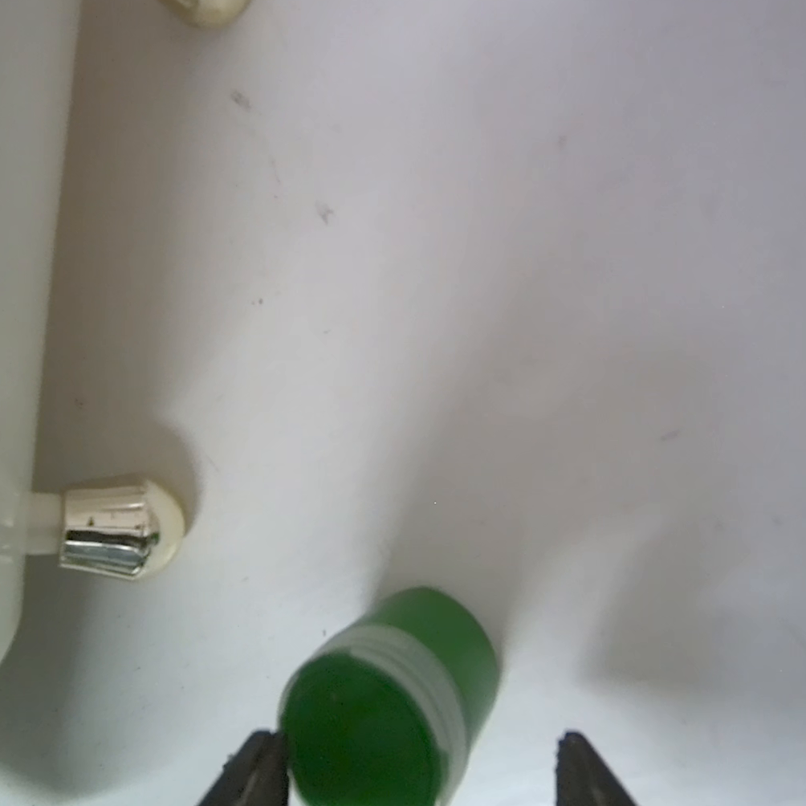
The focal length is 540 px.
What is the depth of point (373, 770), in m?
0.09
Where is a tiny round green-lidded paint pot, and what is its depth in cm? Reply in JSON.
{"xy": [384, 702], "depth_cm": 8.9}
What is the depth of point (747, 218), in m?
0.09
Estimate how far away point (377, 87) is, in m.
0.11
